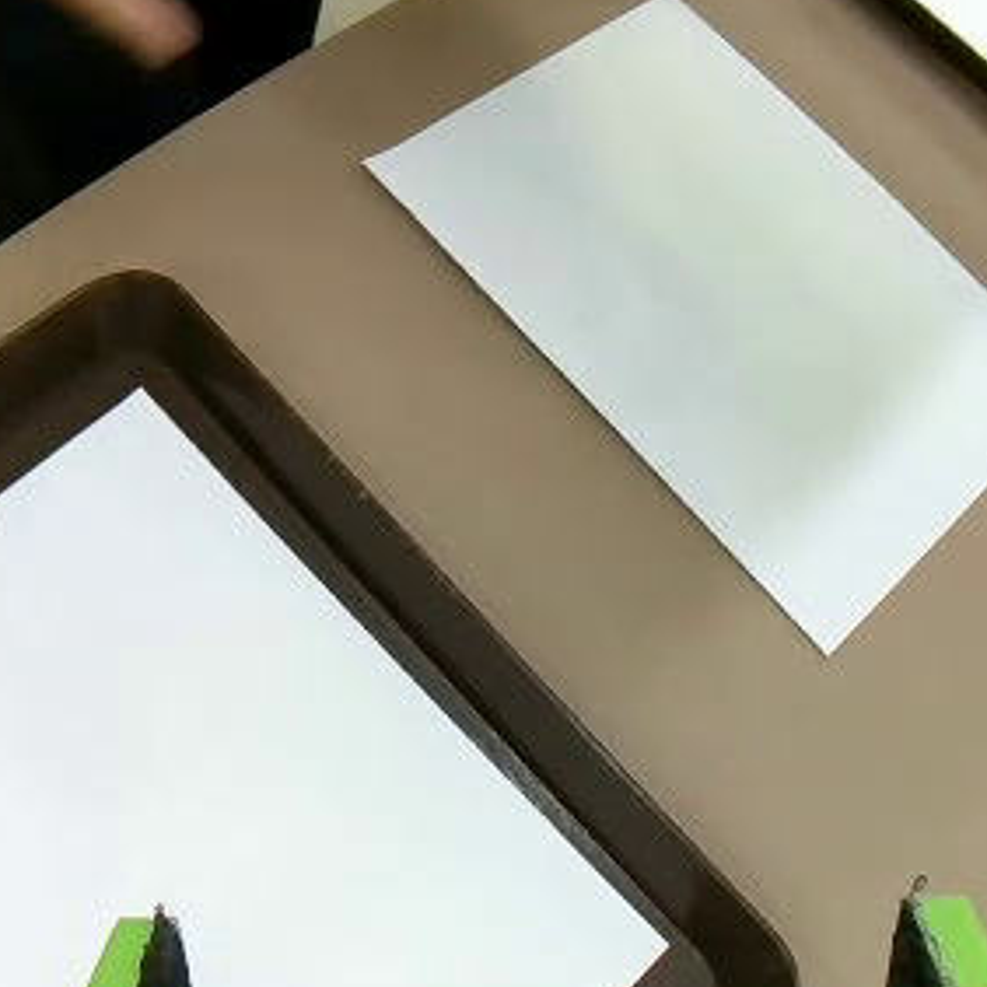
[request] A hand reaching in from which edge of the photo is less likely to knock the paper at [740, 299], left or right?
(1) left (2) right
[reply] 1
[request] After flipping this image so left swaps with right, is the paper at [740, 299] on the left or right?
(1) left (2) right
[reply] 1
